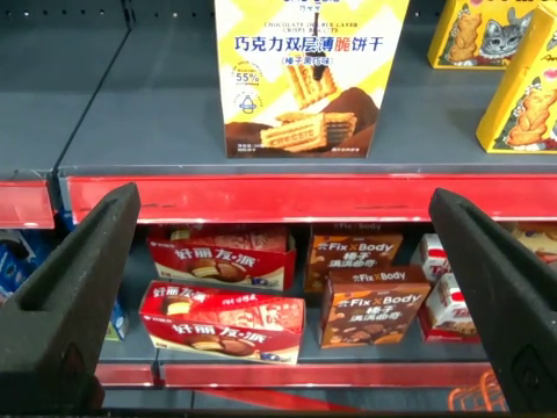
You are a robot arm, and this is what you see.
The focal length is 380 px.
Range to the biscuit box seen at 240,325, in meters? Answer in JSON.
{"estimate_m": 0.505}
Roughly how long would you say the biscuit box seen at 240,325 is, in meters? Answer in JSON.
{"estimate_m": 0.224}
